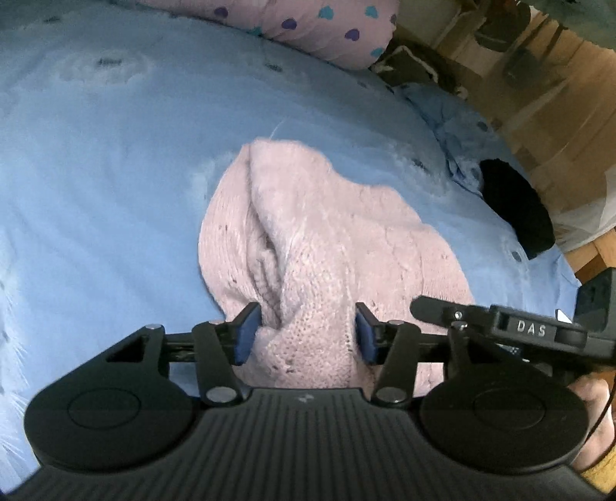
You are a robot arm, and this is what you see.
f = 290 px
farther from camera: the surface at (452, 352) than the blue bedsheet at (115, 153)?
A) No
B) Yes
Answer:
A)
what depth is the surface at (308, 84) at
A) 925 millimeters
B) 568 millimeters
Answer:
B)
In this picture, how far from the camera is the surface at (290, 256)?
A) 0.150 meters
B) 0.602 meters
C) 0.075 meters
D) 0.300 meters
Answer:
A)
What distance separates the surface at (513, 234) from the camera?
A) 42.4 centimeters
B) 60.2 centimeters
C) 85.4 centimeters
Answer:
B)
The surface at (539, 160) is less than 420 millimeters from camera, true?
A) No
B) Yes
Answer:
A)
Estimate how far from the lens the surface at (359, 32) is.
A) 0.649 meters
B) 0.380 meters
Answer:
A)
